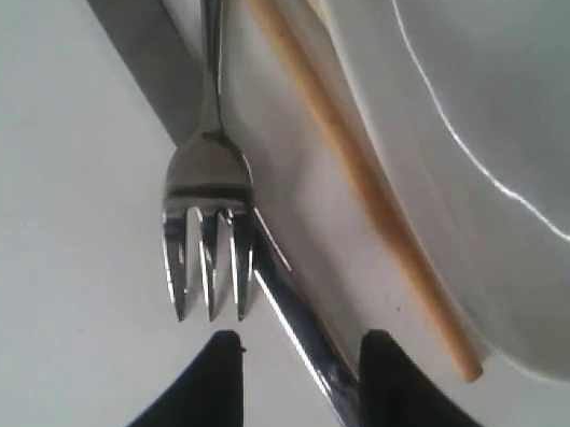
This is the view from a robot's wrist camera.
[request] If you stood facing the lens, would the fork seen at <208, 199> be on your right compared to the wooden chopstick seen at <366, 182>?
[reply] Yes
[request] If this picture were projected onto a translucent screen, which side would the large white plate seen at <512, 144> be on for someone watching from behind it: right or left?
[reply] Left
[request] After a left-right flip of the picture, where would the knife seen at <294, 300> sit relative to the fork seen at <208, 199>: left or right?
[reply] Left
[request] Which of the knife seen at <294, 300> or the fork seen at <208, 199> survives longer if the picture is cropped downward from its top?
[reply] The knife
